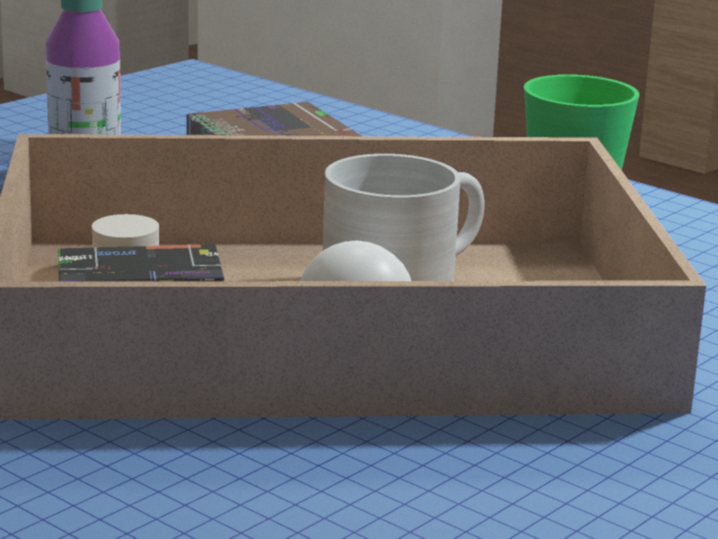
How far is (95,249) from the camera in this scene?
0.97m

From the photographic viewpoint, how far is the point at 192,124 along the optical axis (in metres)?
1.33

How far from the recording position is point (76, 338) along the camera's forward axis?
2.938ft

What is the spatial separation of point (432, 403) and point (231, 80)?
670 millimetres

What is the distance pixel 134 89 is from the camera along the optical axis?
149.9cm

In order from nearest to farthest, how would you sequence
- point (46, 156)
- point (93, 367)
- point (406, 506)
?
point (406, 506), point (93, 367), point (46, 156)

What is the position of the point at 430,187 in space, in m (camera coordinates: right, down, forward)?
(0.044, -0.051, 1.081)

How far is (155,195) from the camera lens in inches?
44.77

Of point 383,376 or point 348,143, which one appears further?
point 348,143

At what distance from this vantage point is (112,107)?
1294 mm

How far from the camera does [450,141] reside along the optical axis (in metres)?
1.14

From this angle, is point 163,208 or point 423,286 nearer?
point 423,286

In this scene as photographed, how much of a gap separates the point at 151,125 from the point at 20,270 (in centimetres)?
36.8

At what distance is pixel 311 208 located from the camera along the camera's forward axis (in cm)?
115.1

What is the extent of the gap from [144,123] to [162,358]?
1.750 ft

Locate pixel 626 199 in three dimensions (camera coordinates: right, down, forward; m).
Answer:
(0.162, -0.042, 1.058)

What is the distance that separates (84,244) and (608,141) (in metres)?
0.36
